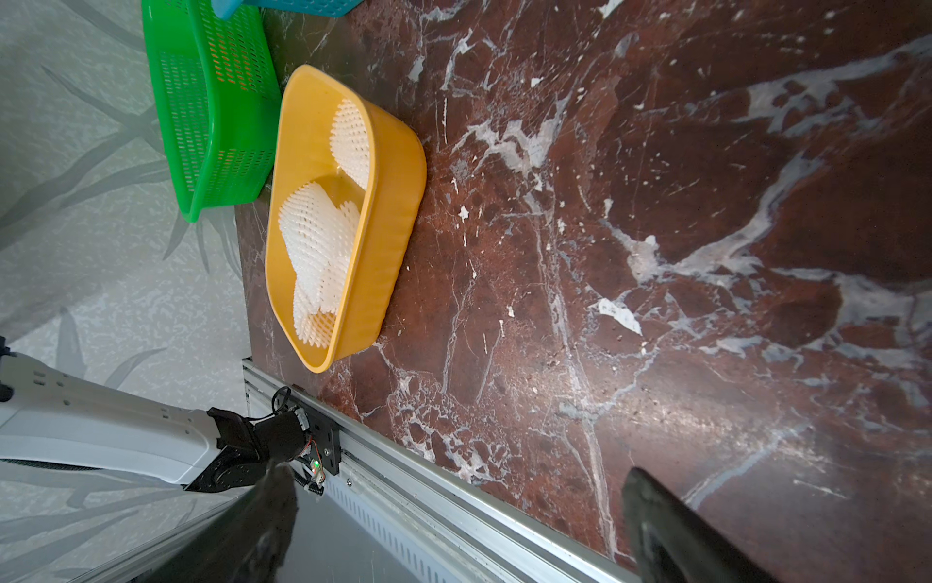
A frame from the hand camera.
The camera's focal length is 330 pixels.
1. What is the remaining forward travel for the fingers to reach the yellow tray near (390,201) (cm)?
19.2 centimeters
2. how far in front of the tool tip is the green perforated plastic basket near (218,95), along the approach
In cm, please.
34.7 centimeters
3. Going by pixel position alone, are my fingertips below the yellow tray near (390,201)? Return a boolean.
true
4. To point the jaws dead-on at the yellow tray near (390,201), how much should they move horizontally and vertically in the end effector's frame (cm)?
5.3 centimeters to the left / 3.4 centimeters up
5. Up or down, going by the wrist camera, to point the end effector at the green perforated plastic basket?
up
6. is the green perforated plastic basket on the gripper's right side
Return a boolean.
false
